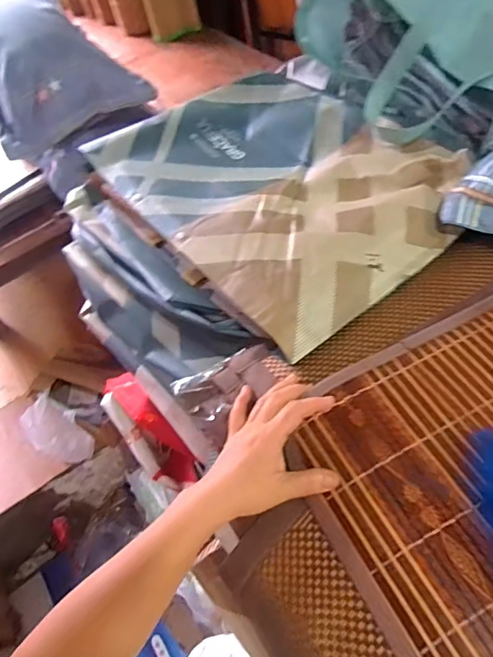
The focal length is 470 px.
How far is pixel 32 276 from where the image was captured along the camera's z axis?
5.244 ft

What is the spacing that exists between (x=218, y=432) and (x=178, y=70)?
1.593 metres

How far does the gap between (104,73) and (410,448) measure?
1.105m

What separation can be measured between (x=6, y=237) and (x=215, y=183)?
80.6 cm

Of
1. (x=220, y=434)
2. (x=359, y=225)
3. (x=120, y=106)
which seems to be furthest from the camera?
(x=120, y=106)

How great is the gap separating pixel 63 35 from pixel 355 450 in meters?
1.134

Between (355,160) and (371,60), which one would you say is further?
(371,60)

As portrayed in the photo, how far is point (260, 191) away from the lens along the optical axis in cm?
68.7

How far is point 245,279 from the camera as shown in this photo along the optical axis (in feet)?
1.869

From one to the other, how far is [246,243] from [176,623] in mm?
1218

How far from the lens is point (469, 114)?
67.1cm

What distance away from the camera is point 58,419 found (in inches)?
49.29

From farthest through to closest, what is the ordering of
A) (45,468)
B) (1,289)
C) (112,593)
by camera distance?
(1,289), (45,468), (112,593)

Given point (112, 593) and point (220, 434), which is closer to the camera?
point (112, 593)

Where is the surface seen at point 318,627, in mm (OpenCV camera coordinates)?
(60, 248, 390)

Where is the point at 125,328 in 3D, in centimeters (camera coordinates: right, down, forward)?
(-18.8, -0.1, 73.2)

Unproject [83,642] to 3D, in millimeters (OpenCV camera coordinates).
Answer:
(-128, 246, 367)

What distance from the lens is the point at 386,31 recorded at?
0.740 meters

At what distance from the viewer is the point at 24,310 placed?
5.285 feet

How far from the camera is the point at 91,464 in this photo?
1.334 metres

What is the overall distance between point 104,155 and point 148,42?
1.367 metres

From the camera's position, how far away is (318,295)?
54.2 centimetres

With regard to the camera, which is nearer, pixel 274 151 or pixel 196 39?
pixel 274 151
